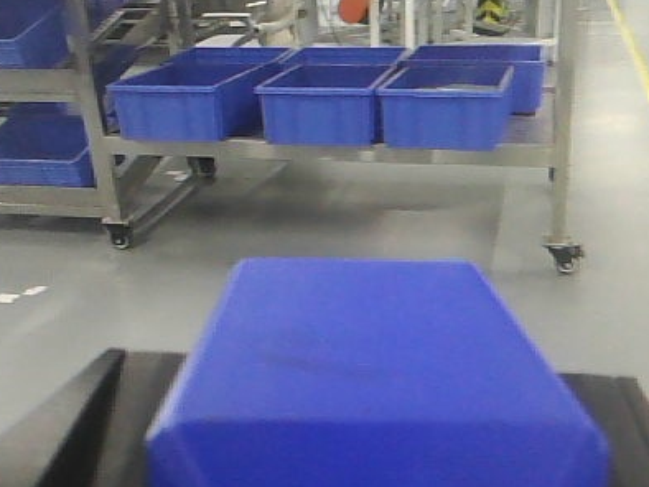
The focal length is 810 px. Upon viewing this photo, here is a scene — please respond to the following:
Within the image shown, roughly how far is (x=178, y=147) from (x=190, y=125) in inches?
3.24

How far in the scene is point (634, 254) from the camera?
2425 mm

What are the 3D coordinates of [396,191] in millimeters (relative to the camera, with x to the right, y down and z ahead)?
(268, -195, 3034)

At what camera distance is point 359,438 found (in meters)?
0.073

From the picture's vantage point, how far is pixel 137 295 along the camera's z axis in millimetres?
2391

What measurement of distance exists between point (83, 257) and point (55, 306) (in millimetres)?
339

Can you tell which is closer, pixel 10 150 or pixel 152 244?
pixel 152 244

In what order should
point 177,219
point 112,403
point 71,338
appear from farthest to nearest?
point 177,219 > point 71,338 > point 112,403

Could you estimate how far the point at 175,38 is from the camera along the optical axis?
123.03 inches

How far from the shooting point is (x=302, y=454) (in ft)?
0.236

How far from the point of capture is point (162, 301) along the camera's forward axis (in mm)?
2347

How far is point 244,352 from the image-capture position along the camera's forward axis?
3.38 inches

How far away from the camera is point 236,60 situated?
2957 mm

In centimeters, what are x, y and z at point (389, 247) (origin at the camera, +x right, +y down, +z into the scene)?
(20.7, 1.3, 258.2)

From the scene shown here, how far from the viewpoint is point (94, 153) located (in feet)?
8.577

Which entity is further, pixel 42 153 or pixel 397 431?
pixel 42 153

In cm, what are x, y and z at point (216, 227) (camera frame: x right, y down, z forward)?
(-37.3, -5.4, 282.1)

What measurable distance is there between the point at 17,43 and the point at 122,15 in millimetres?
570

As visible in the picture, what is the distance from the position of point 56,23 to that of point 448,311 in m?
2.908

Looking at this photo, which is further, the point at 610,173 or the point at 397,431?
the point at 610,173

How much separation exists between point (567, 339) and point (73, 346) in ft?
4.163

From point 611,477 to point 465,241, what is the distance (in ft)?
8.325

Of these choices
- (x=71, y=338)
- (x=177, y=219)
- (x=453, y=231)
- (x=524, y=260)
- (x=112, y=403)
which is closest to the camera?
(x=112, y=403)
